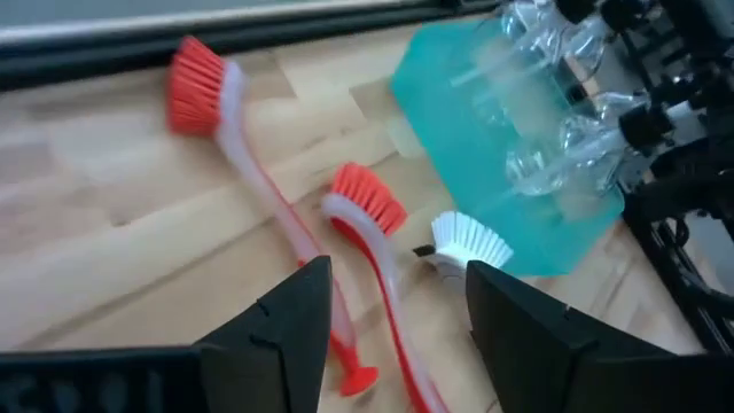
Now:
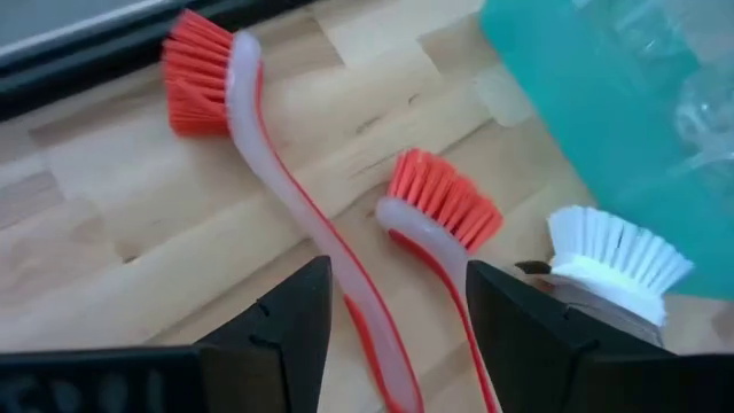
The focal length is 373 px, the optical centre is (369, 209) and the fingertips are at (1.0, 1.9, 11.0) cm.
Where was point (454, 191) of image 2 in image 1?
[378, 194]
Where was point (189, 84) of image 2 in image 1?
[194, 91]
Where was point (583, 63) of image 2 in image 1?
[455, 122]
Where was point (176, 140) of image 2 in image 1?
[166, 132]
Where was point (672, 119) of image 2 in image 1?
[503, 167]
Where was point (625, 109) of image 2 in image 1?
[478, 156]
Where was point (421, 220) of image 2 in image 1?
[357, 211]
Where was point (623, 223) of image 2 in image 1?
[477, 223]
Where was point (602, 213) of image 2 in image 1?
[465, 217]
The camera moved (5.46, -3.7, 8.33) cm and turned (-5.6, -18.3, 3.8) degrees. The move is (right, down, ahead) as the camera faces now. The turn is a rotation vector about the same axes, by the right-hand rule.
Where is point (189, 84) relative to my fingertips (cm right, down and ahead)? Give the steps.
Same point in image 1: (194, 91)
Lens distortion: small
With the camera's turn undone = (194, 91) rotated by (5.6, 18.3, -3.8) degrees = (313, 70)
Parallax in x = 313 - 189 = 124 px
Pixels from centre = 313 - 369 = -56 px
Depth = (focal length * move right - pixels from centre * move ahead) / parallax = (373 * 5.46 - (-56) * 8.33) / 124 = (2036.58 - (-466.48)) / 124 = 2503.06 / 124 = 20.2 cm
Right of the camera: about -9.9 cm
Down from the camera: about -6.9 cm
Offset = (right, down, depth) - fingertips = (-9.9, -6.9, 20.2) - (1.0, 1.9, 11.0) = (-10.9, -8.8, 9.2) cm
Would the fingertips close on that exact spot? no
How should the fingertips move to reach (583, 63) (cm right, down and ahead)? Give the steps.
Same point in image 1: (455, 122)
Lens distortion: small
With the camera's turn undone = (455, 122) rotated by (5.6, 18.3, -3.8) degrees = (592, 56)
Parallax in x = 592 - 583 = 9 px, too small to triangulate
Depth by eye: about 22.5 cm
Right of the camera = (x - centre x) * depth / focal length = (583 - 369) * 22.5 / 373 = 12.9 cm
Down from the camera = (y - centre y) * depth / focal length = (63 - 209) * 22.5 / 373 = -8.8 cm
Offset = (right, down, depth) - fingertips = (12.9, -8.8, 22.5) - (1.0, 1.9, 11.0) = (11.9, -10.7, 11.5) cm
Would the fingertips close on that exact spot? no
